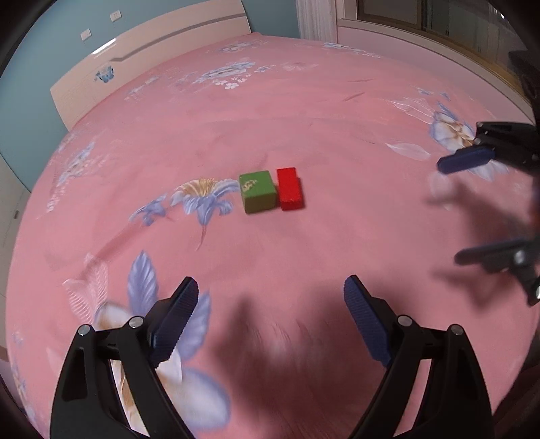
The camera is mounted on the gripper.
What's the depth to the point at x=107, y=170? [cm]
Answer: I'd say 31.4 cm.
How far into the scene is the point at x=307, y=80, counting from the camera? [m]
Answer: Approximately 0.384 m.
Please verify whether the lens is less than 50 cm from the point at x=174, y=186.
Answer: Yes.
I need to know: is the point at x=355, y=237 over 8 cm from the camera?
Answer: Yes.
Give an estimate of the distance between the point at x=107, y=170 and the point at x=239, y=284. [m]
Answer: Roughly 0.381 m.
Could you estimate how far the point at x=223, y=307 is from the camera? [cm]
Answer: Roughly 15.6 cm.
